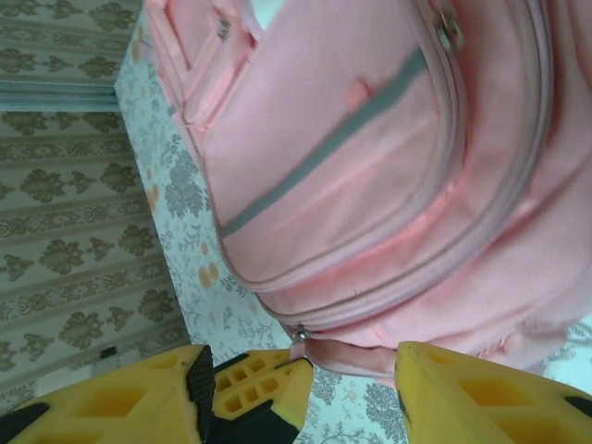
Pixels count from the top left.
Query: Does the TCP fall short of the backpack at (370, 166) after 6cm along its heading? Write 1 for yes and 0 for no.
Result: 1
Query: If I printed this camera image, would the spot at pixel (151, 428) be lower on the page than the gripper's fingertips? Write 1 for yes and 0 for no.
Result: 1
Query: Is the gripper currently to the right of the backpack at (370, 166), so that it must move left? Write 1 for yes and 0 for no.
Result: 0
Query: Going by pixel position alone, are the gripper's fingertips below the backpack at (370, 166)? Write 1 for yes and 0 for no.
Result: 1
